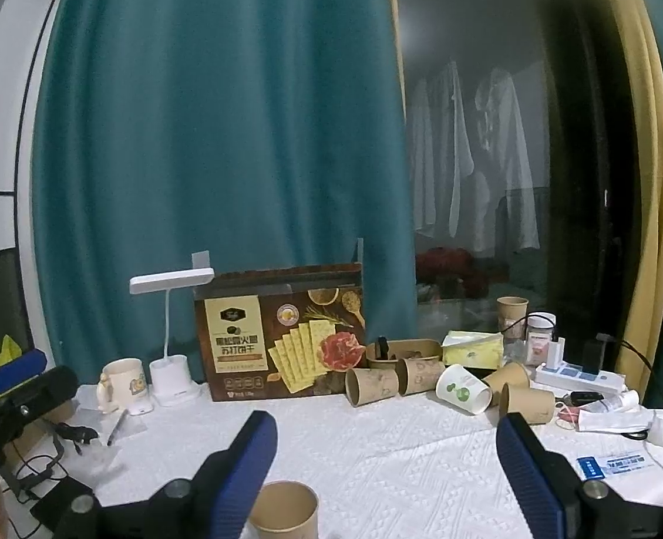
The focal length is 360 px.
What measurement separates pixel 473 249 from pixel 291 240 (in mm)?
653

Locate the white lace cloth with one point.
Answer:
[438, 483]

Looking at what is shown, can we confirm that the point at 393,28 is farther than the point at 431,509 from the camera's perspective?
Yes

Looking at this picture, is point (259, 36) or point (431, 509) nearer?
point (431, 509)

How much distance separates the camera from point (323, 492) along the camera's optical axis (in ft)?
1.32

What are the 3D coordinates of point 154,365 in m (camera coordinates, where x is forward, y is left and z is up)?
(0.700, 0.392, -0.193)

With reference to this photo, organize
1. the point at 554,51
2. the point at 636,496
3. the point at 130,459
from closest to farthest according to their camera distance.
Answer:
1. the point at 636,496
2. the point at 130,459
3. the point at 554,51

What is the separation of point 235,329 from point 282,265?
0.603ft

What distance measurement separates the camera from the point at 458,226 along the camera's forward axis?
43.48 inches

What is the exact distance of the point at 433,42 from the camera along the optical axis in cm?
95.7

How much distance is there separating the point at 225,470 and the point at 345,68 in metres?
0.76

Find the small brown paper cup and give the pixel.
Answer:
[288,524]

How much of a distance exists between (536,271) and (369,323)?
81.2cm

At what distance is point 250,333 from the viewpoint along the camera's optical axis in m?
0.67

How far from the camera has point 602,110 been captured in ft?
2.91

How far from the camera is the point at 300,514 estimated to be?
313 mm

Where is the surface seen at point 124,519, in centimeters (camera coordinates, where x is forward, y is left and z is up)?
(6.1, 5.4, -5.7)

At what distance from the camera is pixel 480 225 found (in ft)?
3.70

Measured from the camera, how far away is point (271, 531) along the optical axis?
0.25 meters
